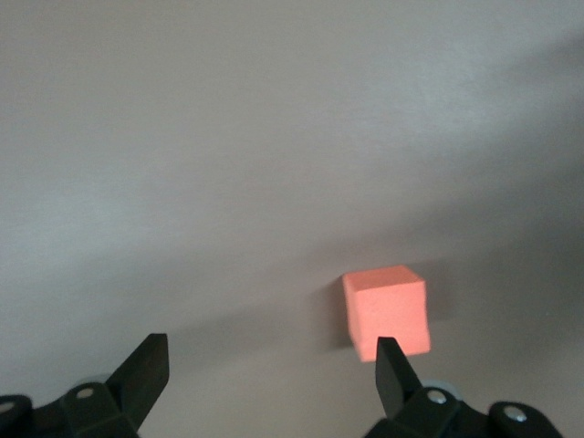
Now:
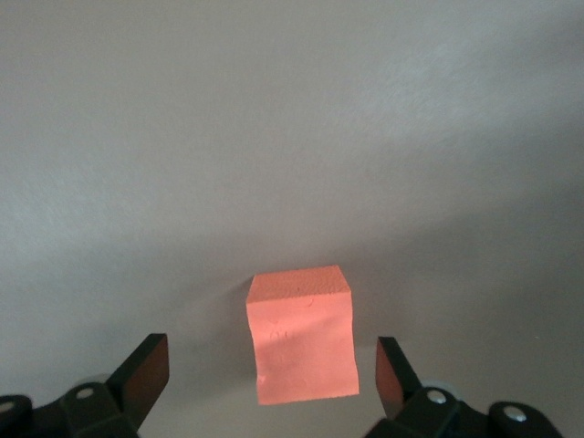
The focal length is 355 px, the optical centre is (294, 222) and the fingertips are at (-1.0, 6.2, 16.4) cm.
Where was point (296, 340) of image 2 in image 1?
[387, 316]
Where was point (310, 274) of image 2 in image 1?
[386, 271]
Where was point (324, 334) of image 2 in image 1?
[406, 311]
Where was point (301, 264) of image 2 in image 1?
[377, 264]
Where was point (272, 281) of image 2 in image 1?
[361, 277]
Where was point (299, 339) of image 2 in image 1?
[390, 315]
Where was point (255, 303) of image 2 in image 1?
[359, 291]
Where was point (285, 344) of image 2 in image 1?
[379, 318]
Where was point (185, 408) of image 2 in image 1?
[290, 374]
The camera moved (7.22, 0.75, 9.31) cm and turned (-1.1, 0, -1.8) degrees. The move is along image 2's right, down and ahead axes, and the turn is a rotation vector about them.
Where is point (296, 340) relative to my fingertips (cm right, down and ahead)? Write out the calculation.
In image 1: (387, 316)
Lens distortion: small
With the camera's turn undone = (387, 316) rotated by (1.1, 0, 1.8) degrees = (384, 312)
Disparity in x = 384 - 296 = 88 px
Pixels from centre = 384 - 294 = 90 px
Depth = (focal length * move right - pixels from centre * move ahead) / disparity = (355 * 7.22 - 90 * 9.31) / 88 = (2563.1 - 837.9) / 88 = 1725.2 / 88 = 19.6 cm
Right of the camera = (x - centre x) * depth / focal length = (296 - 294) * 19.6 / 355 = 0.1 cm
Down from the camera = (y - centre y) * depth / focal length = (340 - 222) * 19.6 / 355 = 6.5 cm
Offset = (right, down, depth) - fingertips = (0.1, 6.5, 19.6) - (-1.0, 6.2, 16.4) = (1.1, 0.3, 3.2) cm
Would the fingertips close on that exact spot? no
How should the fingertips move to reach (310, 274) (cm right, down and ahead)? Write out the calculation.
In image 1: (386, 271)
Lens distortion: small
With the camera's turn undone = (386, 271) rotated by (1.1, 0, 1.8) degrees = (384, 267)
Disparity in x = 384 - 310 = 74 px
Pixels from centre = 384 - 294 = 90 px
Depth = (focal length * move right - pixels from centre * move ahead) / disparity = (355 * 7.22 - 90 * 9.31) / 74 = (2563.1 - 837.9) / 74 = 1725.2 / 74 = 23.3 cm
Right of the camera = (x - centre x) * depth / focal length = (310 - 294) * 23.3 / 355 = 1.1 cm
Down from the camera = (y - centre y) * depth / focal length = (274 - 222) * 23.3 / 355 = 3.4 cm
Offset = (right, down, depth) - fingertips = (1.1, 3.4, 23.3) - (-1.0, 6.2, 16.4) = (2.1, -2.8, 6.9) cm
Would the fingertips close on that exact spot? no
